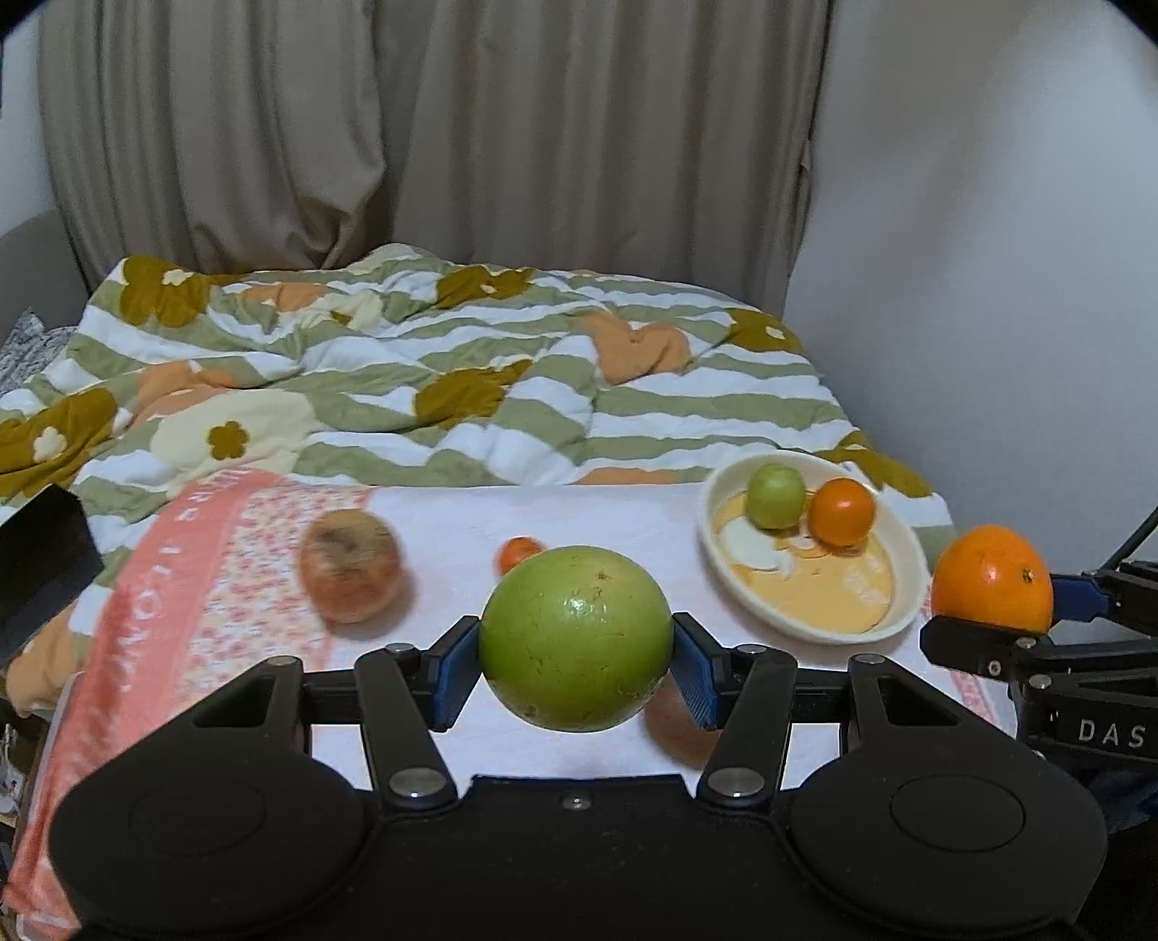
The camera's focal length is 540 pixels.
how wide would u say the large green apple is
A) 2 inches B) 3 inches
A)

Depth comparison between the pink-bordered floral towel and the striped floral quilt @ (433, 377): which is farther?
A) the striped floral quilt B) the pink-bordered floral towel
A)

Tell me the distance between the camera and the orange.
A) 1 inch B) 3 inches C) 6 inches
C)

